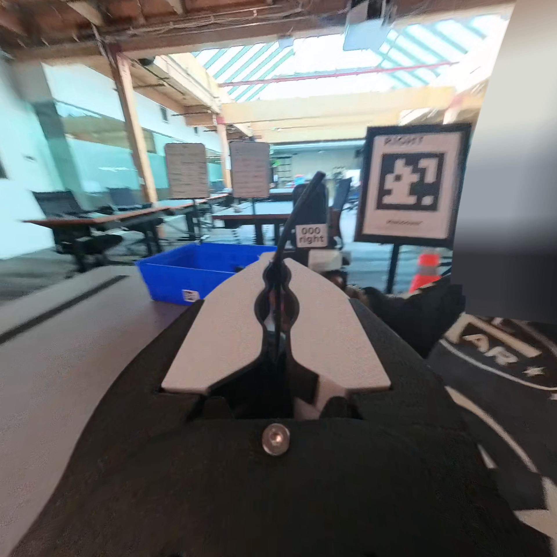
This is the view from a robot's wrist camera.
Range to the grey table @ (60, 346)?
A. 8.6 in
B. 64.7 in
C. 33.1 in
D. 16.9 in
D.

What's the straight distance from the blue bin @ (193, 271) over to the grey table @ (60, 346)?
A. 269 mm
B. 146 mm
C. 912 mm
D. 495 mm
A.

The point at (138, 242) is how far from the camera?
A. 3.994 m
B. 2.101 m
A.

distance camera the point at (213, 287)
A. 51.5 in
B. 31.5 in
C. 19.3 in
C.

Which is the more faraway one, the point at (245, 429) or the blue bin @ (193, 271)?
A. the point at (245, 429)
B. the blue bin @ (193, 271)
B.

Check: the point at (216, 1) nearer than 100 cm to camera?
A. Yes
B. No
B.

